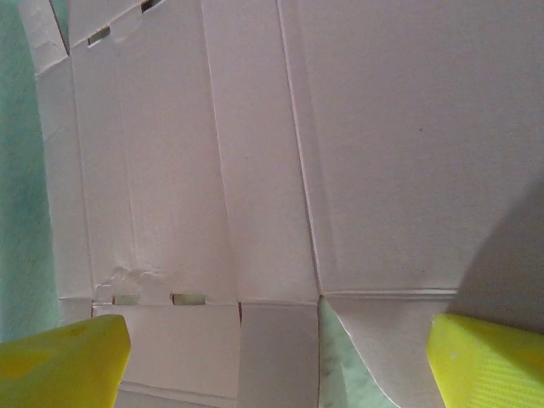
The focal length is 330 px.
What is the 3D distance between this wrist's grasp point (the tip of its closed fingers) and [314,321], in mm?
27

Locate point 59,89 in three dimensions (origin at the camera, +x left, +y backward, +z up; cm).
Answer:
(14.0, -21.5, 7.7)

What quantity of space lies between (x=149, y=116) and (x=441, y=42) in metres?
0.133

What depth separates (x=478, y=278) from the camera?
88 millimetres

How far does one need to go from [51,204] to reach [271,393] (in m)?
0.191

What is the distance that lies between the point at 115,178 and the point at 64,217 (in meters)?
0.060

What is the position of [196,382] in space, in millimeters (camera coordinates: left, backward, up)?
(35, -151, -80)

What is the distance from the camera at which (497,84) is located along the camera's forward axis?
8.4 cm

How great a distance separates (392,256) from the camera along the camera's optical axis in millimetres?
101

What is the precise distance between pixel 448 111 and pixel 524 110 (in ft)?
0.056

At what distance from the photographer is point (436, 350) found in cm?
9.0

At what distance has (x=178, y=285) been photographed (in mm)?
157

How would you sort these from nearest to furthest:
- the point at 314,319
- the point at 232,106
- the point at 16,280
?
1. the point at 314,319
2. the point at 232,106
3. the point at 16,280

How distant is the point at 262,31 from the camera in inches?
5.02

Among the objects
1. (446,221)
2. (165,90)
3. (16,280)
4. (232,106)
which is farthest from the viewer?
(16,280)

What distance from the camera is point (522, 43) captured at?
0.266 ft

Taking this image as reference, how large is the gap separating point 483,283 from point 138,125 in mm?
165

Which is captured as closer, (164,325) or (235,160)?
(235,160)

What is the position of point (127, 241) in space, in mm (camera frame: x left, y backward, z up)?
(79, -179, -19)

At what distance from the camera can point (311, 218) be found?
117mm

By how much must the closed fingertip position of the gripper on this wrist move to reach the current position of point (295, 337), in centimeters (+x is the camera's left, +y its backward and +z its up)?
(-0.7, -2.7, -1.2)

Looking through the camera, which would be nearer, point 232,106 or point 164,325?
point 232,106

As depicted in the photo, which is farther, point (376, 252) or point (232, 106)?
point (232, 106)

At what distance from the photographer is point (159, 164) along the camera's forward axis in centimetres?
16.4

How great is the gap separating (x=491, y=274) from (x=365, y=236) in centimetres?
3.5

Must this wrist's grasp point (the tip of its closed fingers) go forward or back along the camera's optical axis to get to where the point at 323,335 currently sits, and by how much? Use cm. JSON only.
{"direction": "forward", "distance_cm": 2.2}

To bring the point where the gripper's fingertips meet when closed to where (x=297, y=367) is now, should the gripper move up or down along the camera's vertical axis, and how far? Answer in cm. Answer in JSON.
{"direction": "down", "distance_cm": 2.3}
